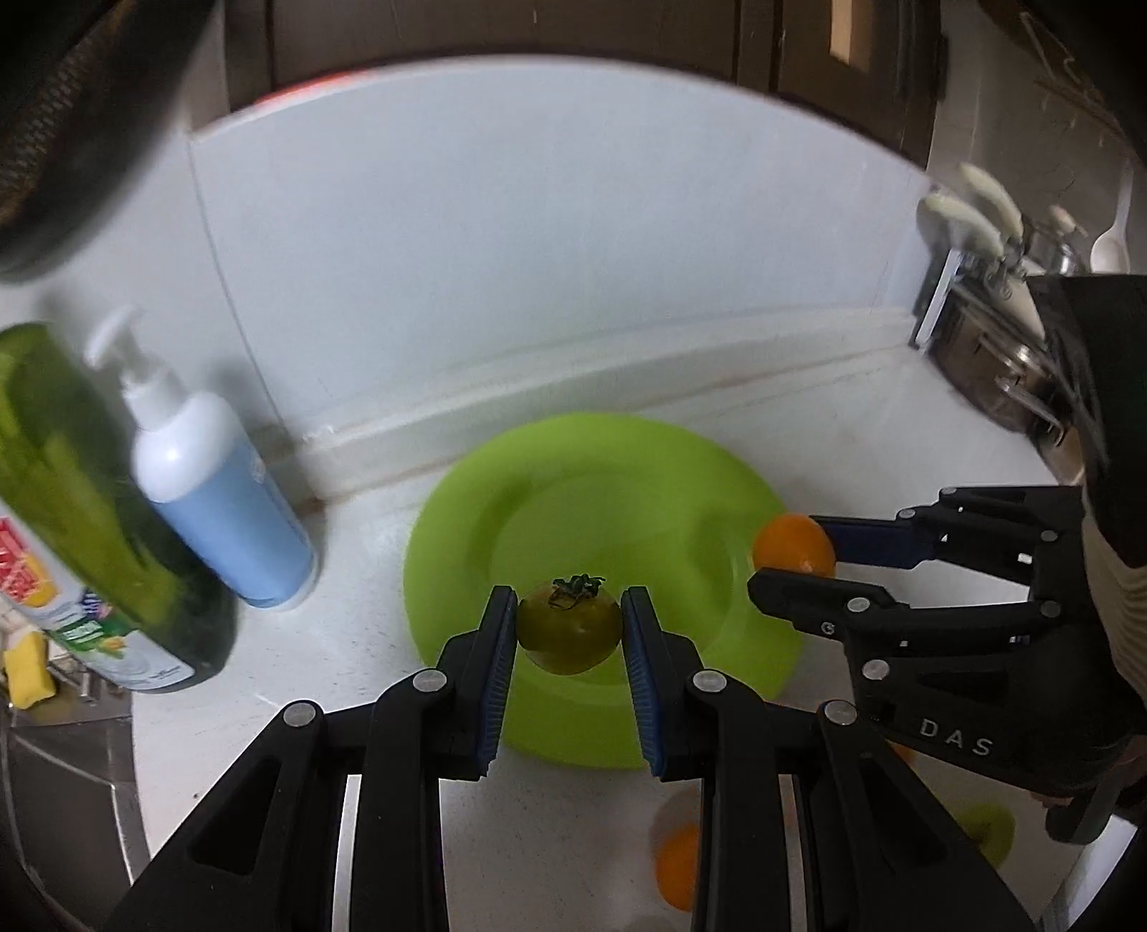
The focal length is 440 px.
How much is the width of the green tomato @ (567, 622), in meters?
about 0.027 meters
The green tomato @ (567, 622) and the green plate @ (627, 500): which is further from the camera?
the green plate
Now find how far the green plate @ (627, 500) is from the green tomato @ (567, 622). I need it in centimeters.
about 17.0 centimeters
